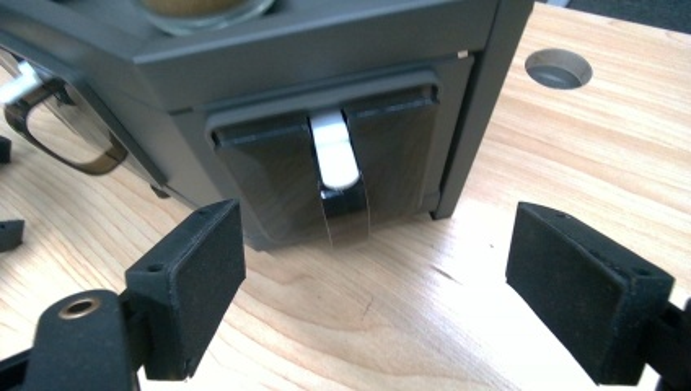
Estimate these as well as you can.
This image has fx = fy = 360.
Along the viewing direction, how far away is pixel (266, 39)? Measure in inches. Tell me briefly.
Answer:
Relative to the camera, pixel (266, 39) sits at a depth of 4.0 inches.
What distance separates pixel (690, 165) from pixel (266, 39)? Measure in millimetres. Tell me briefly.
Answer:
The vector from pixel (690, 165) to pixel (266, 39) has a length of 268 millimetres.
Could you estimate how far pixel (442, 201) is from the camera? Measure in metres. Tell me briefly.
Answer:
The estimated depth of pixel (442, 201) from the camera is 0.197 metres.
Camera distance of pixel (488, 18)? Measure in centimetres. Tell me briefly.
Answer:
The camera is separated from pixel (488, 18) by 10.6 centimetres.
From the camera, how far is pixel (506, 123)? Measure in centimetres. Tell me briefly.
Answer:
Pixel (506, 123) lies at roughly 25.2 centimetres from the camera.
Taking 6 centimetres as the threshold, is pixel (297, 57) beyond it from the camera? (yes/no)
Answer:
yes
